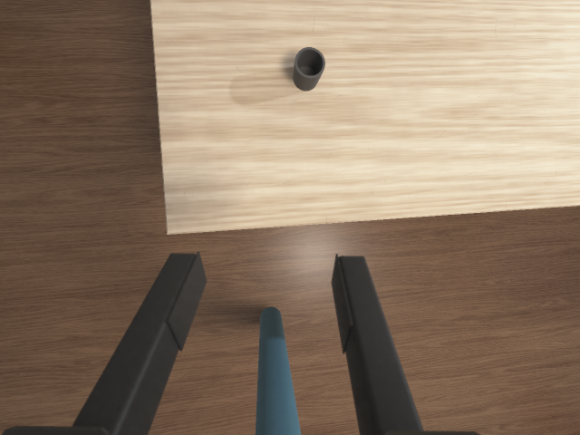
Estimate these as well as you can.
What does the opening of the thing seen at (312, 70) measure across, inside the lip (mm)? 32
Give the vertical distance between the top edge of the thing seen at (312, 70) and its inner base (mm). 32
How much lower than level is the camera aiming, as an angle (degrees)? 84
